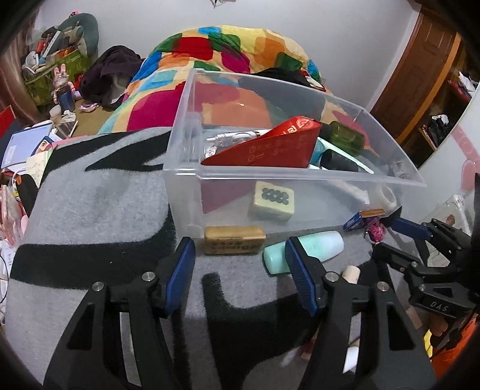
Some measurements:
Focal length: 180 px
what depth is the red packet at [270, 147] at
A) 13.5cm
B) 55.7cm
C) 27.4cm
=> A
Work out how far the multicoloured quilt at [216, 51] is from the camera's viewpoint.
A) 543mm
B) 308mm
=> A
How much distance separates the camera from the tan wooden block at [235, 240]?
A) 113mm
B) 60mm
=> A
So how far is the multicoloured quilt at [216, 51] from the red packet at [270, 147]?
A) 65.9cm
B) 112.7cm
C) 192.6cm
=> A
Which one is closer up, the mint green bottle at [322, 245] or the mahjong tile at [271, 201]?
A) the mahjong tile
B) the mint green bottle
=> A
